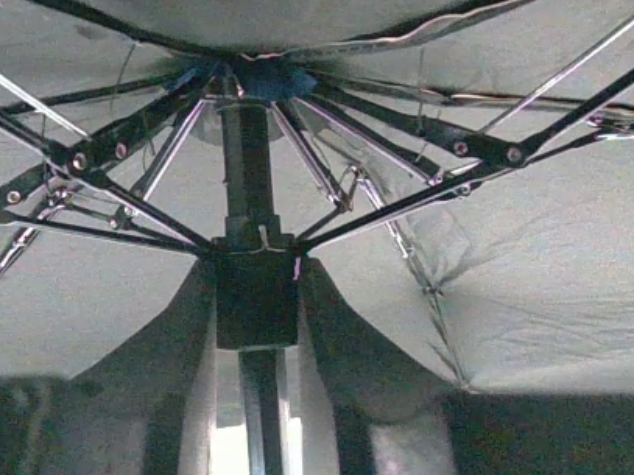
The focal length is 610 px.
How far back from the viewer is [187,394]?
7.4 cm

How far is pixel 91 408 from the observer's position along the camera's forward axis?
0.131 feet

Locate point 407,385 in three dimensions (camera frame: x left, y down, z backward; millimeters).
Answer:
(-11, 18, -77)

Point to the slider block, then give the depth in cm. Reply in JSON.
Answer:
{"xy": [259, 301], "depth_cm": 13.5}

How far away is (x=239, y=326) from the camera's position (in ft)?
0.435

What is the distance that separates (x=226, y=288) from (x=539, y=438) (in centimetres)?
10.8

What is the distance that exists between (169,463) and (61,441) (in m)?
0.023

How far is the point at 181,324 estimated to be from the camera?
0.100 metres

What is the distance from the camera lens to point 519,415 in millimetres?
34

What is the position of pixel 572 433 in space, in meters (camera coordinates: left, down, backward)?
(-0.013, 0.010, -0.034)

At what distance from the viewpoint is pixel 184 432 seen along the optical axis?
0.071 metres

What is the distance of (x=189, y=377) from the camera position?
8.0cm

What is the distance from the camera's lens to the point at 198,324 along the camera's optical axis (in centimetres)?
10.0
